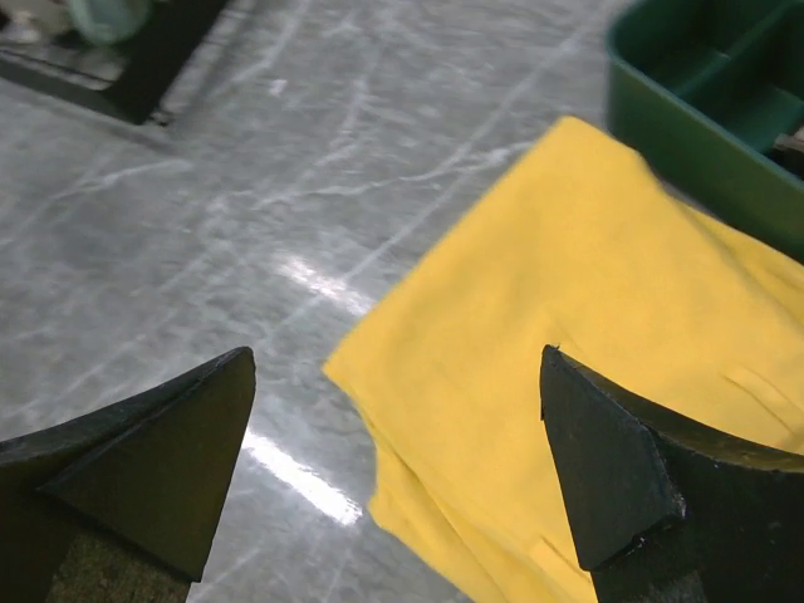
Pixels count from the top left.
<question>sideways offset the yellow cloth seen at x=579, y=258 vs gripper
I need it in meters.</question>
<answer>0.115 meters to the right</answer>
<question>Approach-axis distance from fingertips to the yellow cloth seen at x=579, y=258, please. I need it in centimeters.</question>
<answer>14.8 centimeters</answer>
